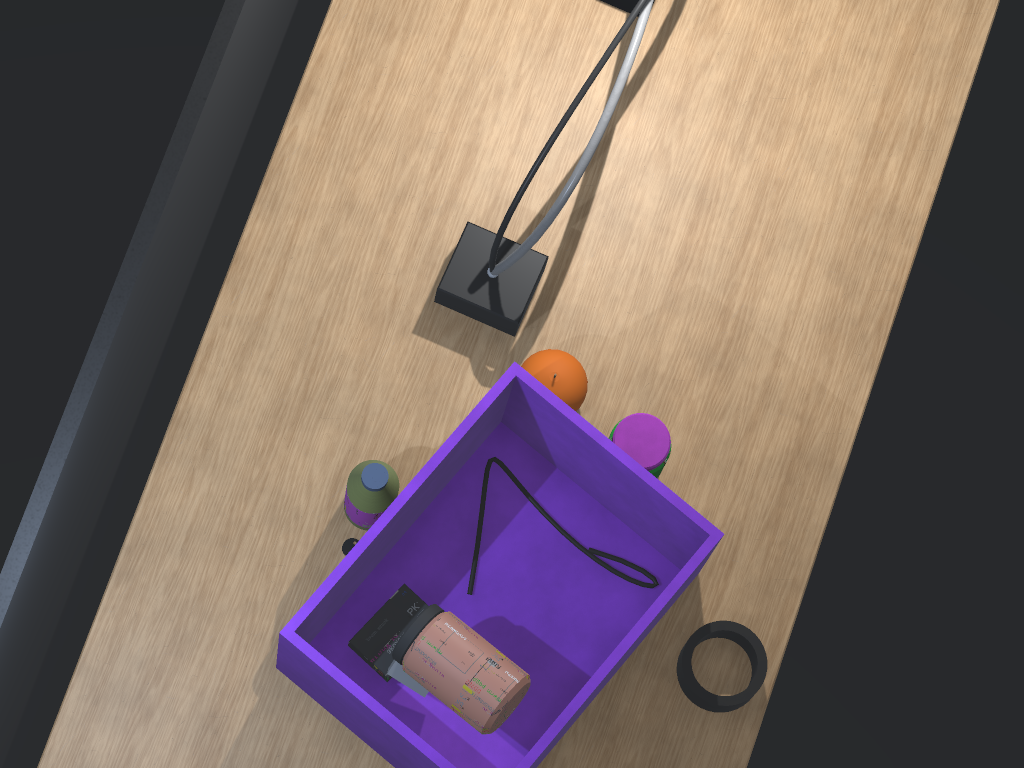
Please tell me the depth of the spot at pixel (165, 582) as seen from the camera. I need it in m. 4.18 m
i need the depth for the spot at pixel (430, 548)
I need it in m. 4.21 m
farther from camera: the spot at pixel (332, 686) than the spot at pixel (985, 712)? Nope
